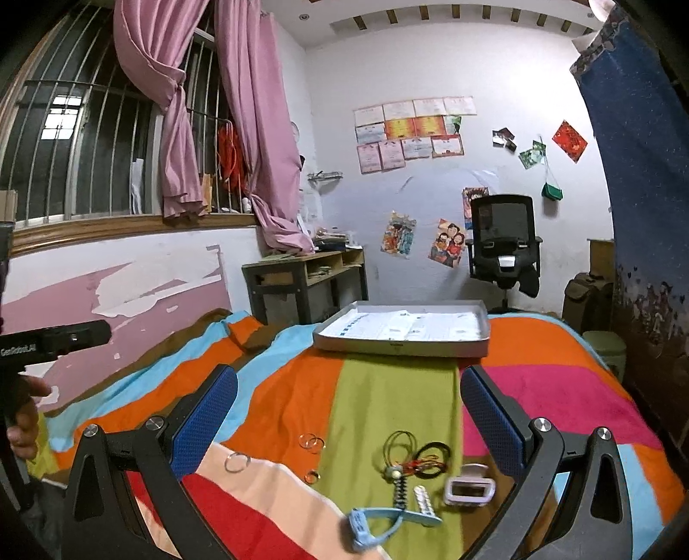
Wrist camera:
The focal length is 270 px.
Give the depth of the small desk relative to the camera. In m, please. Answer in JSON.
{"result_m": 1.33}
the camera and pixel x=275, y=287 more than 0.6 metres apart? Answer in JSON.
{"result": true}
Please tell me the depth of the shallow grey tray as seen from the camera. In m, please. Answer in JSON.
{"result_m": 0.46}
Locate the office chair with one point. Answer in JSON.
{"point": [504, 246]}
